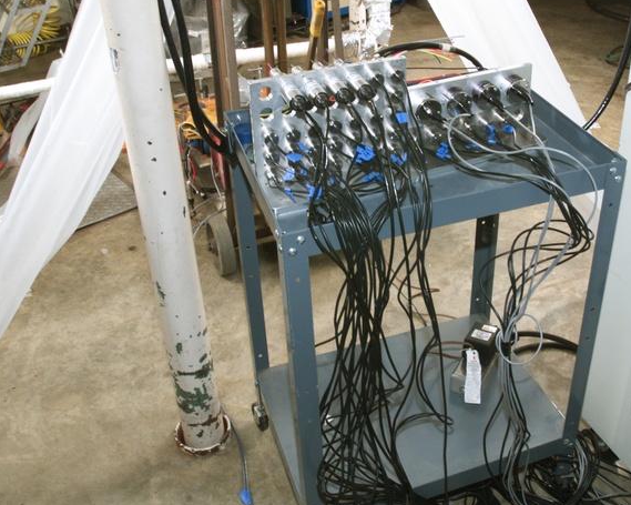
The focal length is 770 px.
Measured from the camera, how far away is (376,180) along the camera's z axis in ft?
4.62

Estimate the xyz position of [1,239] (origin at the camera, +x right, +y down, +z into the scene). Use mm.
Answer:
(-716, -33, 1809)

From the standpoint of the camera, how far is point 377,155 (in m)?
1.42

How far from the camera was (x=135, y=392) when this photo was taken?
225cm

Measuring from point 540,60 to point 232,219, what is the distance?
1.13m

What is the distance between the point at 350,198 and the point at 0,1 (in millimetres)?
3280

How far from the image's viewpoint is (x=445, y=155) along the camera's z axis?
148 centimetres

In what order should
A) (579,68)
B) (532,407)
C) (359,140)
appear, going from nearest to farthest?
(359,140) < (532,407) < (579,68)

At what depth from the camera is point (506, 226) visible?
284cm

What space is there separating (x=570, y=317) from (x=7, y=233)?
1636mm

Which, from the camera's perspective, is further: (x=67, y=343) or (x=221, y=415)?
(x=67, y=343)

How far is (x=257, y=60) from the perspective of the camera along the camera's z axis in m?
2.73

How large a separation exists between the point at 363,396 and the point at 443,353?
48 cm

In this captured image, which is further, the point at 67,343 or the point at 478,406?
the point at 67,343

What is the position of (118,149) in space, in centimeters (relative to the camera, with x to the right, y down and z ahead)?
(-47, -25, 186)

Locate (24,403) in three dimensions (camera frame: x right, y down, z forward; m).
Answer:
(-0.81, 0.42, 2.24)

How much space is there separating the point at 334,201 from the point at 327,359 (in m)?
0.86

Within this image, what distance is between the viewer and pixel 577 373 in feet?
5.55

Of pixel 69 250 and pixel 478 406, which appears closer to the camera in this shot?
pixel 478 406

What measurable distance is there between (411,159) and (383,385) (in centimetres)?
66

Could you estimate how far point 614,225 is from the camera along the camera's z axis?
57.6 inches

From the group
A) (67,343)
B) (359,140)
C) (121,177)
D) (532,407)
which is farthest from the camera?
(121,177)

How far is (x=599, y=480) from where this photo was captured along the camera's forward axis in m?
1.91
